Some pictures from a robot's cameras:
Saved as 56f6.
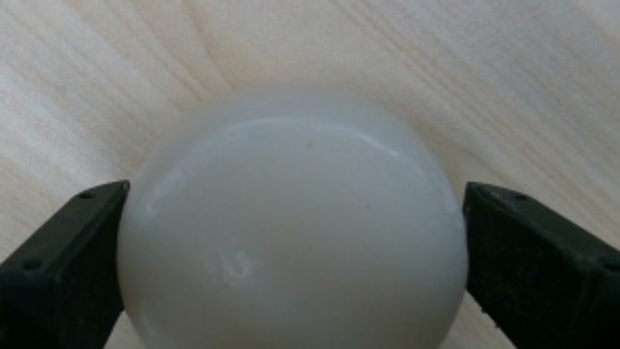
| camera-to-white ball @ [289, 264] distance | 74 millimetres |
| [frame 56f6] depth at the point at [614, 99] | 117 millimetres |
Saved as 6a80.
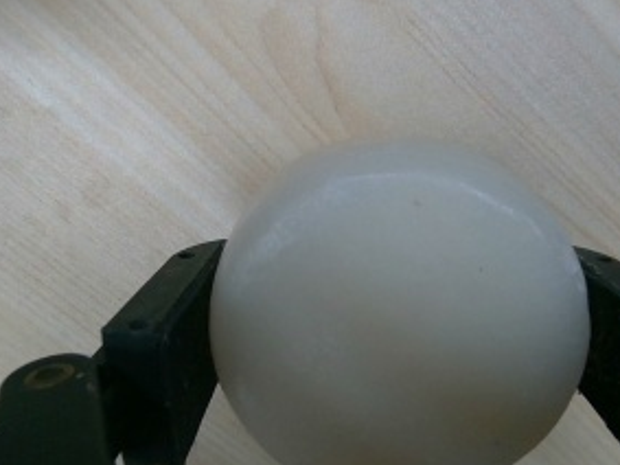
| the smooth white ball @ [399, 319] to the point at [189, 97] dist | 87 millimetres |
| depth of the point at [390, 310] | 72 millimetres |
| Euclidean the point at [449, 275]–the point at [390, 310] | 10 millimetres |
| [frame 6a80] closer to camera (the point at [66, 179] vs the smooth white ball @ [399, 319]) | the smooth white ball @ [399, 319] |
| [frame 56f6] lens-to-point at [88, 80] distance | 101 millimetres |
